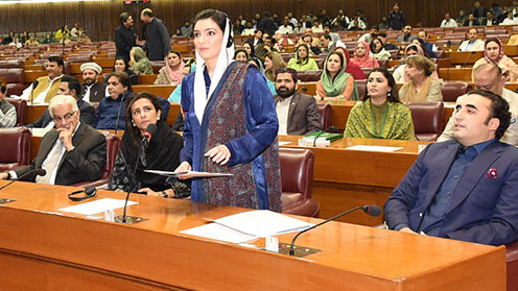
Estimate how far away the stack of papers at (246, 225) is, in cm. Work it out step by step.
Edges: (181, 232), (312, 224)
Real span across the line of sight ≈ 36.4 cm
Span in pixels = sqrt((312 - 181)^2 + (232 - 224)^2) = 131 px
Focal length ≈ 770 px
Depth = focal length * real span / span in pixels = 770 * 36.4 / 131 = 214.0 cm
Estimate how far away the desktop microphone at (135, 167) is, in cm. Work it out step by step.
Edges: (150, 124), (121, 222)
Real span across the line of sight ≈ 30.4 cm
Span in pixels = sqrt((150 - 121)^2 + (222 - 124)^2) = 102 px
Depth = focal length * real span / span in pixels = 770 * 30.4 / 102 = 229.5 cm
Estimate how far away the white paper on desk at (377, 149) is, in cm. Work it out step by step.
Edges: (347, 147), (400, 150)
Real span across the line of sight ≈ 27.3 cm
Span in pixels = sqrt((400 - 347)^2 + (150 - 147)^2) = 53 px
Depth = focal length * real span / span in pixels = 770 * 27.3 / 53 = 396.6 cm
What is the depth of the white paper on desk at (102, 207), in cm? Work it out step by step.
Edges: (58, 210), (137, 202)
Real span across the line of sight ≈ 26.4 cm
Span in pixels = sqrt((137 - 58)^2 + (210 - 202)^2) = 79 px
Depth = focal length * real span / span in pixels = 770 * 26.4 / 79 = 257.3 cm
